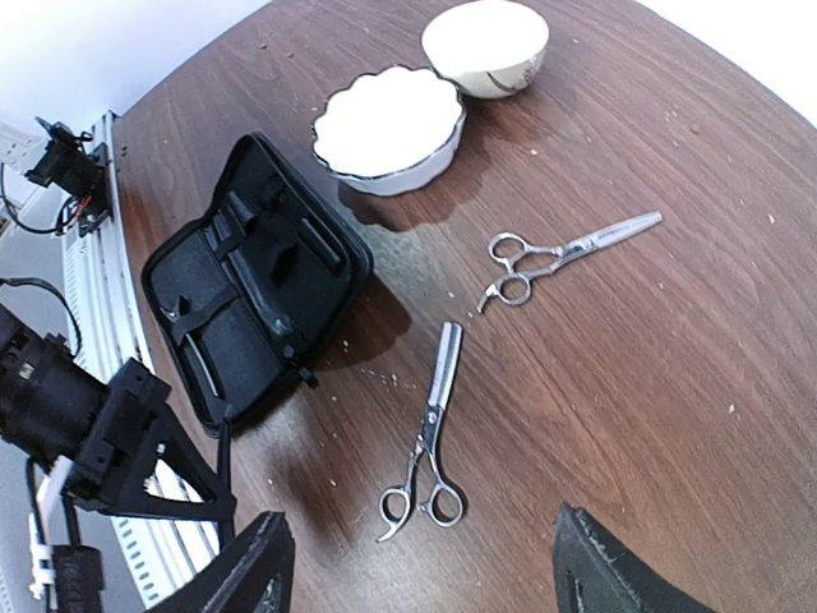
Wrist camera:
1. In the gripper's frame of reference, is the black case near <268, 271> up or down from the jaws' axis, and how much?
The gripper's vertical error to the black case near <268, 271>, expressed in its own frame, is 3.0cm down.
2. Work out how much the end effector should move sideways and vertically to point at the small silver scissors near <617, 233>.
Roughly 15.6cm to the right and 1.3cm up.
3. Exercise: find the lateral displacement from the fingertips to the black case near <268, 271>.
12.7cm to the left.
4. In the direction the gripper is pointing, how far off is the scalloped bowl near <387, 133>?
31.6cm.
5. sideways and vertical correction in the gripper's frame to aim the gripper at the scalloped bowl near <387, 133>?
It's 2.6cm to the left and 8.0cm up in the gripper's frame.
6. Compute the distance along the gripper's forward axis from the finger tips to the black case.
Around 27.3cm to go.
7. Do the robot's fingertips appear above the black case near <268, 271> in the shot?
No.
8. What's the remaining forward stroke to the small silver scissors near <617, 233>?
24.6cm more.
